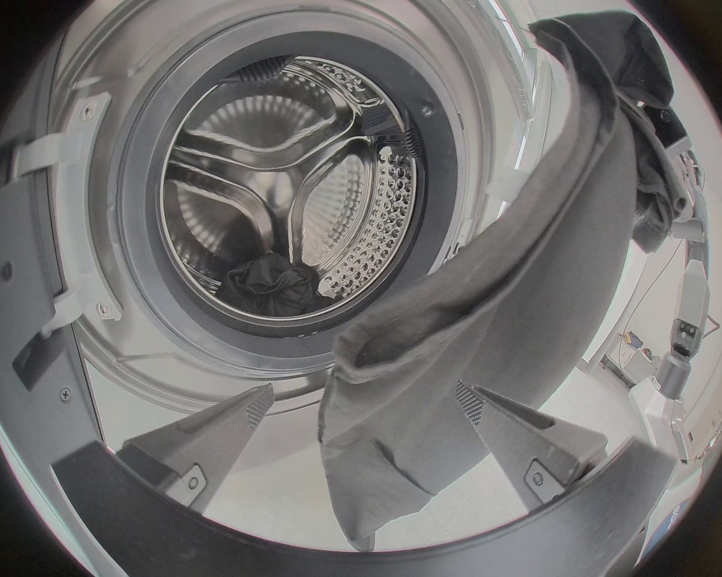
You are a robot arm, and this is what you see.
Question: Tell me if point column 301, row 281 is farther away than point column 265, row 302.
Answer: yes

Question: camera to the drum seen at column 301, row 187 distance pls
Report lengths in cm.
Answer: 35.4

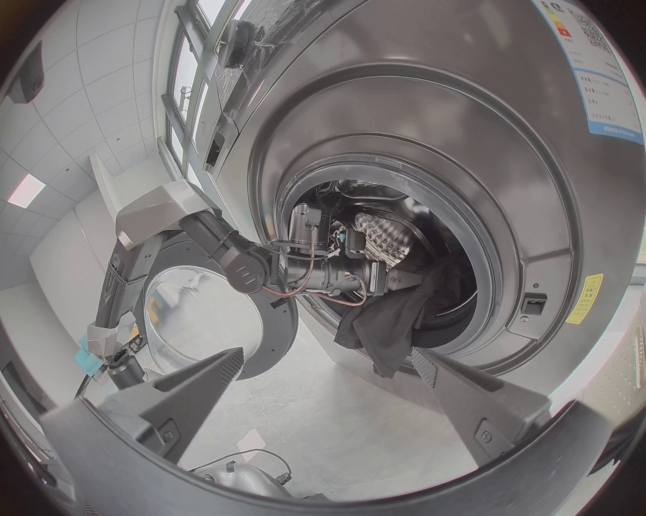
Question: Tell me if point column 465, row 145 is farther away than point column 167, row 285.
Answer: no

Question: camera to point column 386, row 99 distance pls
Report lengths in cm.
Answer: 9.4

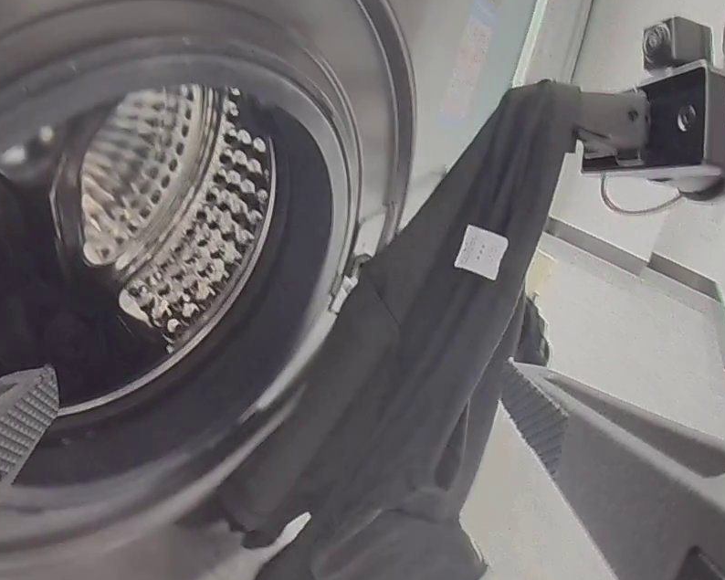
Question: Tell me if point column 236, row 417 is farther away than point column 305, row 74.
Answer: yes

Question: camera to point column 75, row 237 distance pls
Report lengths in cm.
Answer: 47.4

